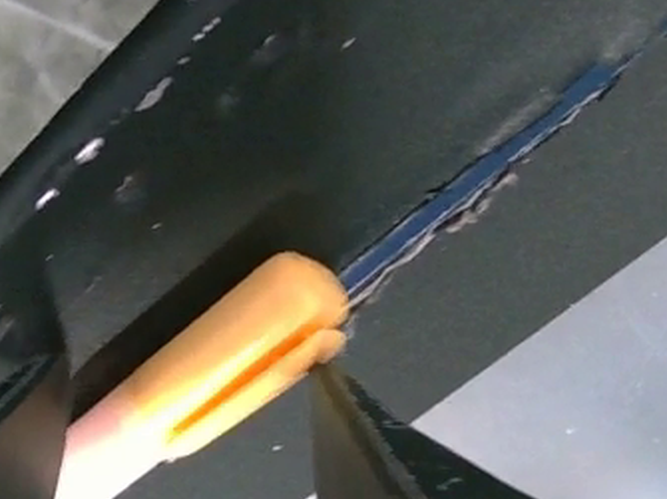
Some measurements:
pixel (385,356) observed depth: 0.18 meters
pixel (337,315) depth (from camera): 0.14 meters
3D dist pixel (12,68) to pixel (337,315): 0.07 meters
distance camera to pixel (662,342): 0.22 meters
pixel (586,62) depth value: 0.14 meters
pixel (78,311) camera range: 0.14 meters
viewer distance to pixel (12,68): 0.11 meters
